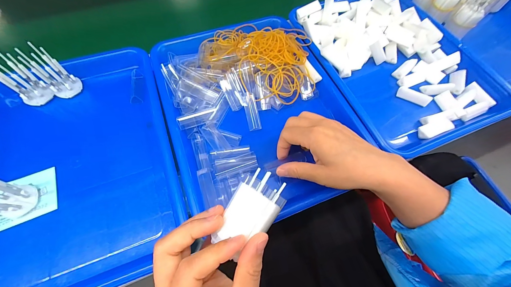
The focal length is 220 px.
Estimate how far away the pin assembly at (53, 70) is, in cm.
30.7
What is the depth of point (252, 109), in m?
0.316
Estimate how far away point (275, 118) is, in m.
0.298
